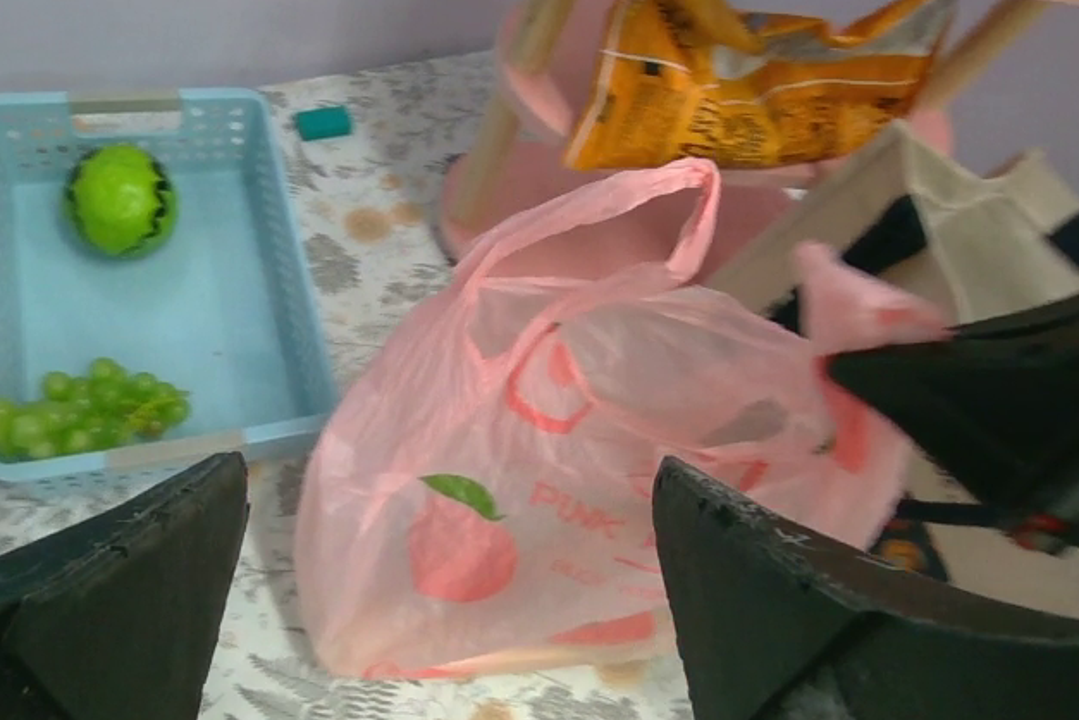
(1) Were the photo reflected across its vertical midline, where would the blue basket at (169, 316) end up, right or left?
[A] right
[B] left
Solution: [A] right
(2) Which side should I shove the teal block at (322, 121) from, right or left, so it slides out of the frame across the closer side edge?
[A] left
[B] right
Solution: [B] right
(3) In a mirror-image copy of the picture, is the round green fruit at (121, 198) farther left than the teal block at (322, 121)?
[A] no
[B] yes
Solution: [A] no
(4) If the gripper is at the image centre, which way, left or right, must it move in the image to reach the blue basket at (169, 316)?
[A] left
[B] right
Solution: [A] left
(5) With col = int(2 * x / width), which index would the round green fruit at (121, 198) get, column 1 or column 0?
[A] column 1
[B] column 0
Solution: [B] column 0
